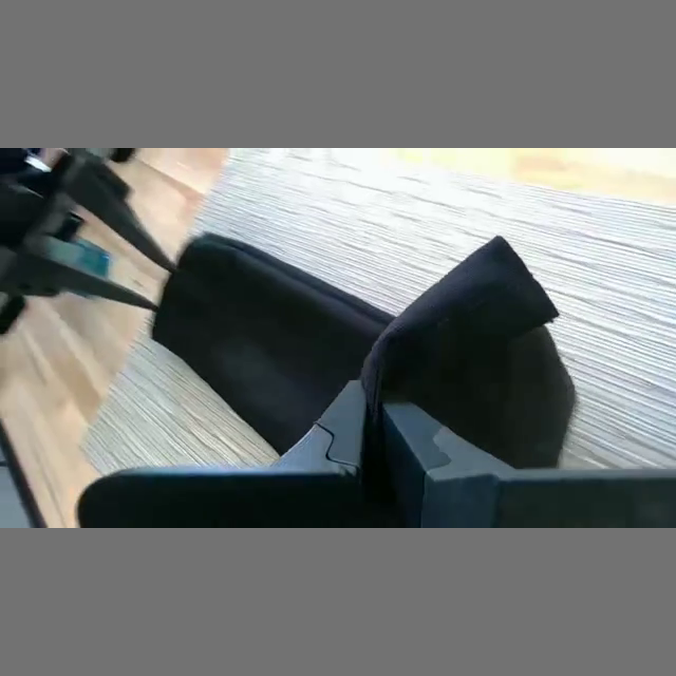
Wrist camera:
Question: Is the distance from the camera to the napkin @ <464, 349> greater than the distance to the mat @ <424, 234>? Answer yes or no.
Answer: No

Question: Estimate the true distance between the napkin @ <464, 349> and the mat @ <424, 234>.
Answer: About 16.2 centimeters

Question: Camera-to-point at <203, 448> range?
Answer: About 28.4 centimeters

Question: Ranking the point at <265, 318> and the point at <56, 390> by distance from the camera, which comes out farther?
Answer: The point at <56, 390>

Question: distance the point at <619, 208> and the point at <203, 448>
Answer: About 33.4 centimeters

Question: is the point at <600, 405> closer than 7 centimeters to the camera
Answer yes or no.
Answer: No

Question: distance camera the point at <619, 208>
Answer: About 19.7 centimeters

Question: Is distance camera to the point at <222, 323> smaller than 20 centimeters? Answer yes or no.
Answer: No

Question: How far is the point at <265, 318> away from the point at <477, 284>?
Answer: About 20.0 centimeters

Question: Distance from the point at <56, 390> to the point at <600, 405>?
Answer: About 52.8 centimeters

